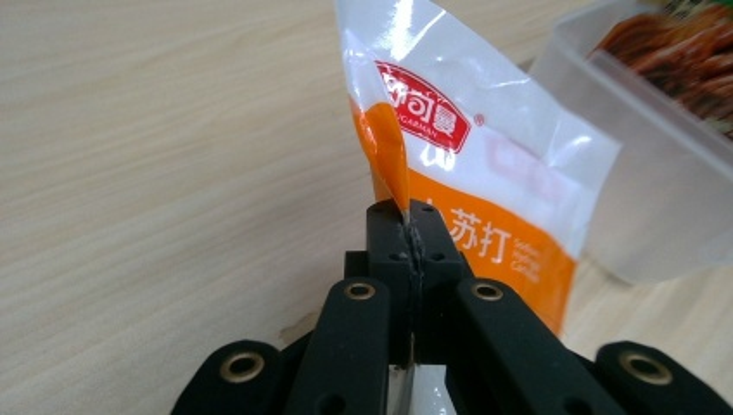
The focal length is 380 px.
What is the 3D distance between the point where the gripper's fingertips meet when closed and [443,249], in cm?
2.9

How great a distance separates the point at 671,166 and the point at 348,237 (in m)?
0.155

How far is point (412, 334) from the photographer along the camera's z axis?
8.3 cm

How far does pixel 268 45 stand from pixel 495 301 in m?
0.269

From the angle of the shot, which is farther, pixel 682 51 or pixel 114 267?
pixel 682 51

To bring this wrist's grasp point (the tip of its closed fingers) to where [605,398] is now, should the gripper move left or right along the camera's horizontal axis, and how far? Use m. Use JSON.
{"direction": "right", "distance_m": 0.021}

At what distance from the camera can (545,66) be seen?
19.3cm

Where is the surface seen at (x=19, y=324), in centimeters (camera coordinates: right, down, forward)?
(-14.1, 4.7, 15.1)

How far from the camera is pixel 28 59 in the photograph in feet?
0.740

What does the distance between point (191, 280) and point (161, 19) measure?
0.679ft

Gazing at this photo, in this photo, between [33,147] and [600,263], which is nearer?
[33,147]

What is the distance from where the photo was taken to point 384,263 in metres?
0.081

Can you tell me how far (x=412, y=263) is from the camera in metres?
0.085

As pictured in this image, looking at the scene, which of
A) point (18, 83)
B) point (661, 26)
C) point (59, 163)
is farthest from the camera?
point (661, 26)

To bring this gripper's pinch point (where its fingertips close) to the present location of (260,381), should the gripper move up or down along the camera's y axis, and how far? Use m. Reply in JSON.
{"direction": "down", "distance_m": 0.017}

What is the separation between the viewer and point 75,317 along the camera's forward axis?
0.157m

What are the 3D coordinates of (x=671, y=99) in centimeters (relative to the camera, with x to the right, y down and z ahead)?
(21.5, -7.7, 26.2)

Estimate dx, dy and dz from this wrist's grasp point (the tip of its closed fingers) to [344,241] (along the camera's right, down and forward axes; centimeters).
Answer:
(-2.1, 1.1, 9.0)

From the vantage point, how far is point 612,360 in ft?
0.186

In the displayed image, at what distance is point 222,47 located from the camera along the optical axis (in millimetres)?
267

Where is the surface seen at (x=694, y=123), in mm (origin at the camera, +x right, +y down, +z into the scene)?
(242, -62, 275)

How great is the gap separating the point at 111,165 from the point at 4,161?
4.7 cm

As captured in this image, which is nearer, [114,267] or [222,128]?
[114,267]

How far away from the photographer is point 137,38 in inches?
10.03

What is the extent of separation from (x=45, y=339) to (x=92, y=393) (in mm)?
31

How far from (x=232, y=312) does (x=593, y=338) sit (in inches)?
7.41

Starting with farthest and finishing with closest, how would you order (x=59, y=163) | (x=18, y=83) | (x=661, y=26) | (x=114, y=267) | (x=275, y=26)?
(x=275, y=26) → (x=661, y=26) → (x=18, y=83) → (x=59, y=163) → (x=114, y=267)
